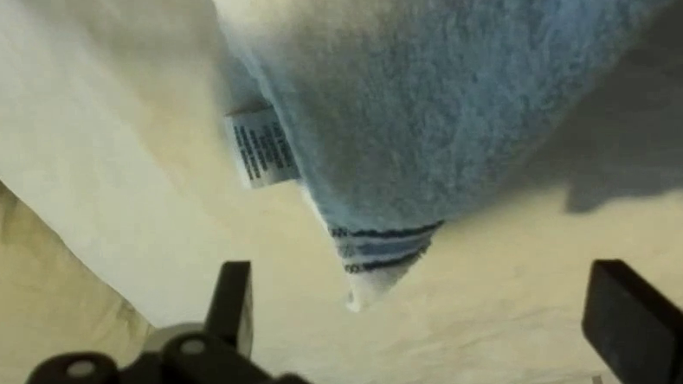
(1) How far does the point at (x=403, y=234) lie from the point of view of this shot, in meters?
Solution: 0.181 meters from the camera.
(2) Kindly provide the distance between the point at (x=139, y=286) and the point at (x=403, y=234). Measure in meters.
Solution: Roughly 0.199 meters.
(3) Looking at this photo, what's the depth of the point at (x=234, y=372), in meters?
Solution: It's roughly 0.106 meters from the lens.
